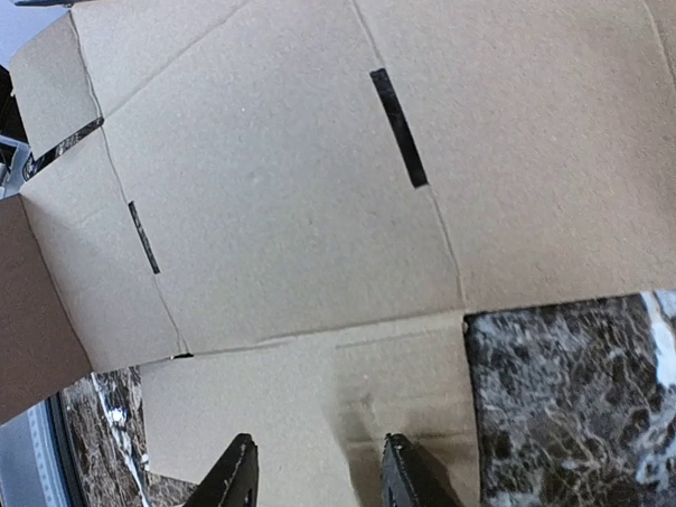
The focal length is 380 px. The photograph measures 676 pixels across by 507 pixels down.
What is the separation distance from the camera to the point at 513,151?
0.080m

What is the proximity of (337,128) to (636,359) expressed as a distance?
0.097m

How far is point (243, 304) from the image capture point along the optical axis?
12.7cm

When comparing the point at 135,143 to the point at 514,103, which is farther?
the point at 135,143

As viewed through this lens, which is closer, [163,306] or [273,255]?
[273,255]

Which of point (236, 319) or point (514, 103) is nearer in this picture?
point (514, 103)

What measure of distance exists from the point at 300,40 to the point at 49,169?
0.123m

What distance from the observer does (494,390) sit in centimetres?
9.0

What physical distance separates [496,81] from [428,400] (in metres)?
0.083

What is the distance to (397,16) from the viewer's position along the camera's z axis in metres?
0.082

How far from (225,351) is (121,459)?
0.120 m

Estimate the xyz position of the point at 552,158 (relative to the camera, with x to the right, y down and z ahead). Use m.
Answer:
(0.049, -0.022, 0.077)

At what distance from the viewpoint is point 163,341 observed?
0.148 m

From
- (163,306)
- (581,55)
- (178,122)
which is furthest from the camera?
(163,306)

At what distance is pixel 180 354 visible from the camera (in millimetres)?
151

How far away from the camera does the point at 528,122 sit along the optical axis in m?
0.077

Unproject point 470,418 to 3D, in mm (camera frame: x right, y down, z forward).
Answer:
(35, 43, 91)

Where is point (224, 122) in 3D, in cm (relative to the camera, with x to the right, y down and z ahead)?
(-3.4, -4.0, 10.8)

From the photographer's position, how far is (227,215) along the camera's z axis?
0.118 meters

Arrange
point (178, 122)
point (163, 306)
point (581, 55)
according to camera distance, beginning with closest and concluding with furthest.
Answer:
point (581, 55) < point (178, 122) < point (163, 306)

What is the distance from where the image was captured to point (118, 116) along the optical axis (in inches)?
4.75

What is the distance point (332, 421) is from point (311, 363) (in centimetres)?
2.0

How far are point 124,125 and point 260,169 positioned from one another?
0.200 feet
